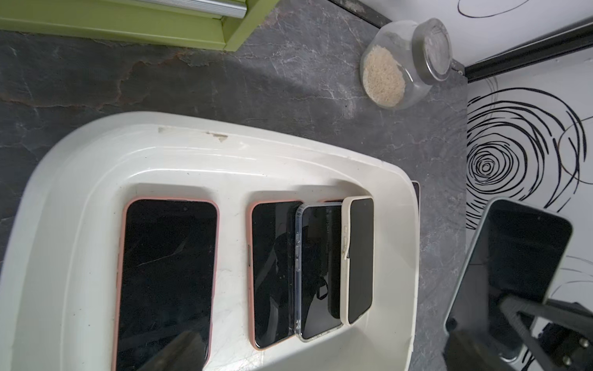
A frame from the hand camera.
Calculate the distance from the surface at (195, 46) to the surface at (382, 22).
around 30.6 cm

How far off is the surface at (53, 290) from the surface at (342, 329)?
around 30.9 cm

How far is the surface at (53, 290) from where the picture was taken?
around 18.7 cm

Need depth of the surface at (553, 112) from the camera.
around 48.9 cm

